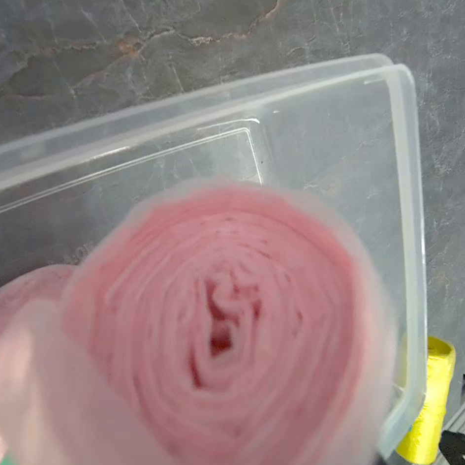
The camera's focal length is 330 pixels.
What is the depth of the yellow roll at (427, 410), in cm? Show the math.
Actual span ≈ 13.2 cm
Edges: (413, 462), (447, 342)
Apparent span = √((447 − 413)² + (462 − 342)²) = 125 px
Depth = focal length × actual span / apparent span = 330 × 13.2 / 125 = 34.8 cm
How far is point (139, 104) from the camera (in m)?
0.174
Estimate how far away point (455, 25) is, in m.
0.339
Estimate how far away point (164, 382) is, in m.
0.076
